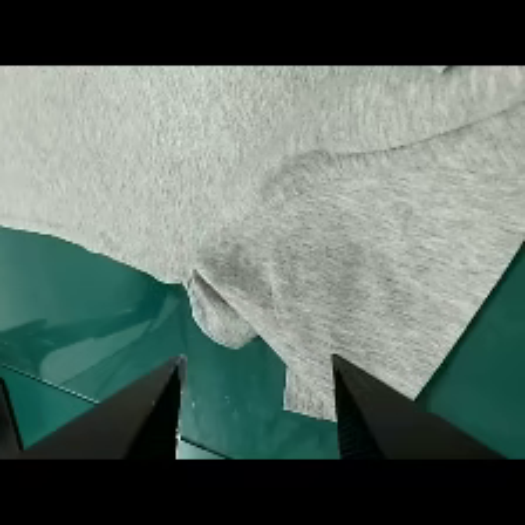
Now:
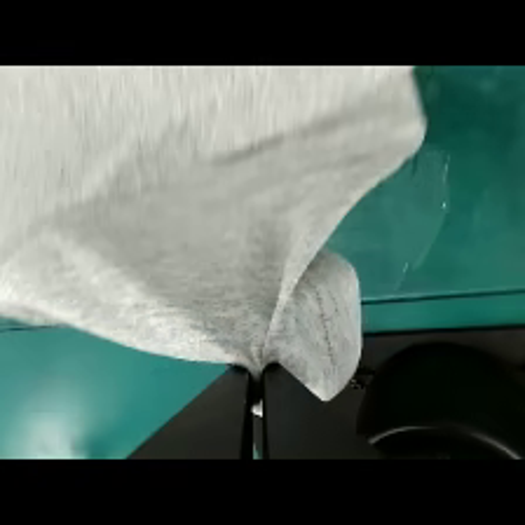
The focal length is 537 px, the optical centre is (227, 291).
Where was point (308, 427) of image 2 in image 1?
on the gripper
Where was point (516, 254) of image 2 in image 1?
out of view
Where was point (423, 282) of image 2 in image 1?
out of view
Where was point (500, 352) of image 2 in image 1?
out of view
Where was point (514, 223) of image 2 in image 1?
out of view
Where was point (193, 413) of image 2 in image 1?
on the gripper
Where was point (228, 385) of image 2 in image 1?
on the gripper
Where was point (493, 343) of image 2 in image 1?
out of view
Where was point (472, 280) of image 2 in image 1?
out of view
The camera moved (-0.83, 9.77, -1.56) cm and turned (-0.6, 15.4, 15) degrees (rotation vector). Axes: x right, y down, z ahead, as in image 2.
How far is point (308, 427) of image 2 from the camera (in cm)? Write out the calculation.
Match in image 1: it moves with the camera, so can't triangulate
Depth by eye ≈ 11.5 cm
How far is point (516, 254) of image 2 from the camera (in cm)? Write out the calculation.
Match in image 1: out of view, so can't triangulate
Depth by eye ≈ 29.8 cm
